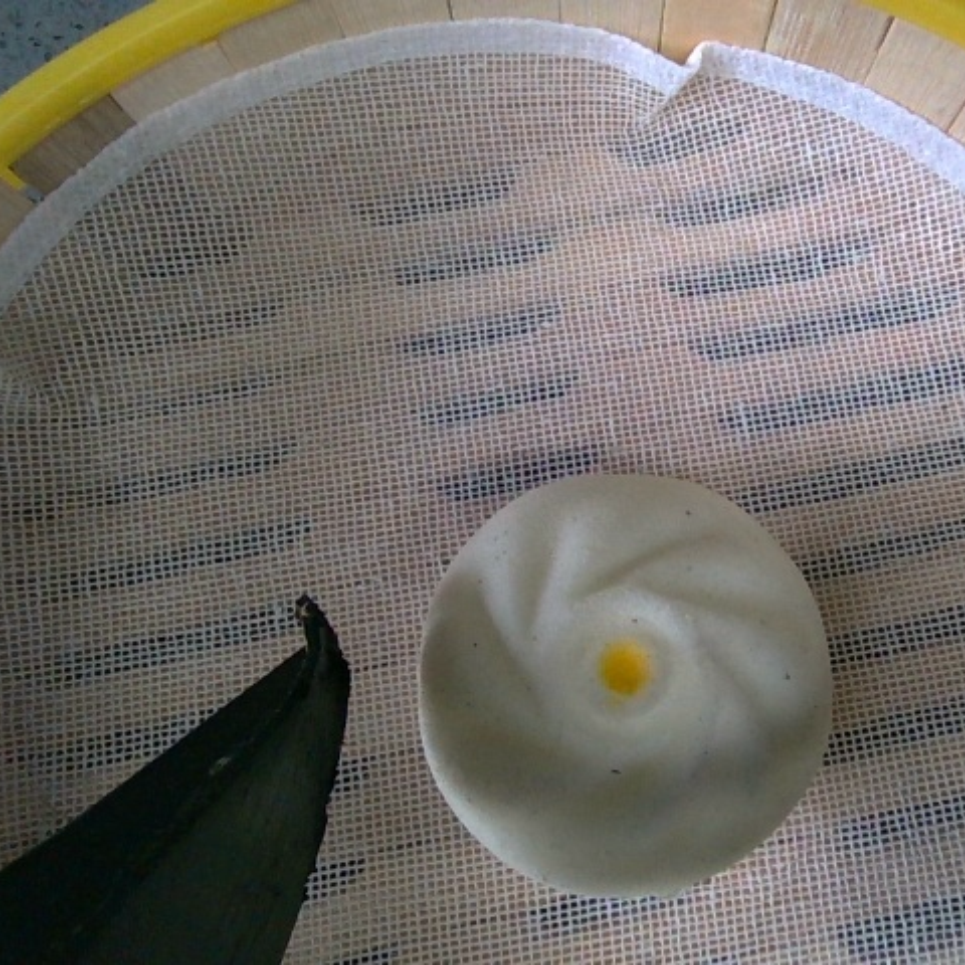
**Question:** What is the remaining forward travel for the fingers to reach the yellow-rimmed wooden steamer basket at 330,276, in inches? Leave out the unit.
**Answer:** 2.3

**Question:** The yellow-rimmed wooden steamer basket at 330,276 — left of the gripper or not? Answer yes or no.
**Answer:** yes

